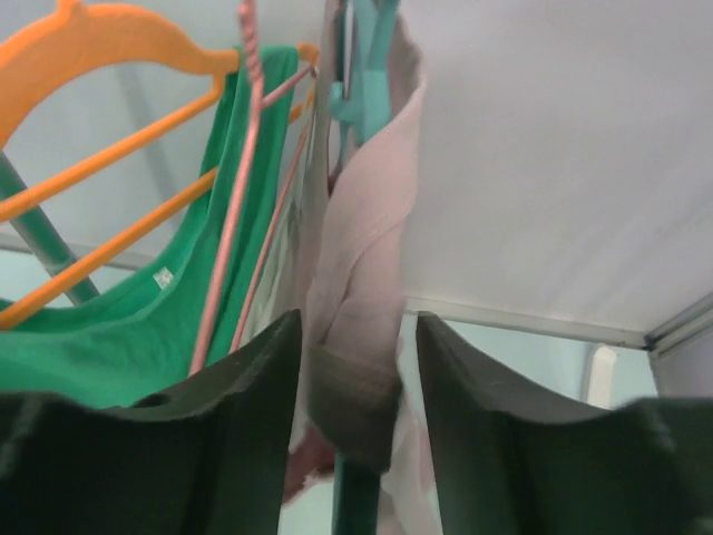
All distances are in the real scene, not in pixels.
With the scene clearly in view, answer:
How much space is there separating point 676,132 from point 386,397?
41.4 centimetres

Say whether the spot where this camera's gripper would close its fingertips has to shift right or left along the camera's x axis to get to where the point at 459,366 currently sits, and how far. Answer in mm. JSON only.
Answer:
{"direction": "right", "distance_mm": 22}

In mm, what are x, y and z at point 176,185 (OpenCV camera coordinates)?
(-221, -102, 519)

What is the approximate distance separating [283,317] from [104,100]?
1.357 ft

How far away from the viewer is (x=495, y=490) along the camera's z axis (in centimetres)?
6.5

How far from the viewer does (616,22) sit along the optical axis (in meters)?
0.32

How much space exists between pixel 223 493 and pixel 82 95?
48.3cm

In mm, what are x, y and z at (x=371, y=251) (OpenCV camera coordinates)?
(3, -6, 135)

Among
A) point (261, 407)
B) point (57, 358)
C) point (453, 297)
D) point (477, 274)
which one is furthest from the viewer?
point (453, 297)

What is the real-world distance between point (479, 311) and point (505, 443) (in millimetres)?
630

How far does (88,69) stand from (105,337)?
0.17 m

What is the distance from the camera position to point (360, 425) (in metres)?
0.14

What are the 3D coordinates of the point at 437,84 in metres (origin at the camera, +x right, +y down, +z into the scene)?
(0.066, -0.161, 0.376)

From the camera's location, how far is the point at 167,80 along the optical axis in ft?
1.32

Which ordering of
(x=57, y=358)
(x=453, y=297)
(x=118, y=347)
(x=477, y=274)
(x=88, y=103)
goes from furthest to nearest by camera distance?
(x=453, y=297), (x=477, y=274), (x=88, y=103), (x=118, y=347), (x=57, y=358)

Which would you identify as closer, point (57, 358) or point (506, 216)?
point (57, 358)

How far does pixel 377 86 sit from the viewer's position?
0.14 meters

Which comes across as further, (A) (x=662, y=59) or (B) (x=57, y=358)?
(A) (x=662, y=59)

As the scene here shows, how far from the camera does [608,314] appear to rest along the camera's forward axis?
65.6cm

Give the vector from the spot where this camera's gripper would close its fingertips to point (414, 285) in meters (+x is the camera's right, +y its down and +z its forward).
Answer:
(0.079, 0.006, 0.489)

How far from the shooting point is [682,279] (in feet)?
1.87

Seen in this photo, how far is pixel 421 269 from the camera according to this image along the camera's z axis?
1.978 feet

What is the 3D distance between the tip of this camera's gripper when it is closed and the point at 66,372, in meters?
0.22

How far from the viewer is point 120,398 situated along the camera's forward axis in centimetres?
31.9

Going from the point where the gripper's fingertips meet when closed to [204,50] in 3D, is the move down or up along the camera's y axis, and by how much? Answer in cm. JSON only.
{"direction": "up", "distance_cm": 12.4}

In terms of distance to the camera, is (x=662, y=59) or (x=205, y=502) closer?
(x=205, y=502)

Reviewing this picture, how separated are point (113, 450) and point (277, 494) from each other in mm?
75
